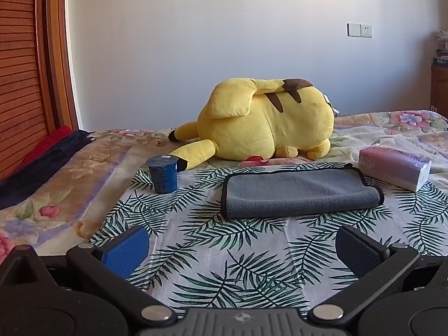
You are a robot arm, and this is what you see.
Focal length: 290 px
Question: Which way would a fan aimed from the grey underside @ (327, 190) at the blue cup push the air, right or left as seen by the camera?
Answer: left

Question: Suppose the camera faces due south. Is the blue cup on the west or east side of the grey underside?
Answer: east

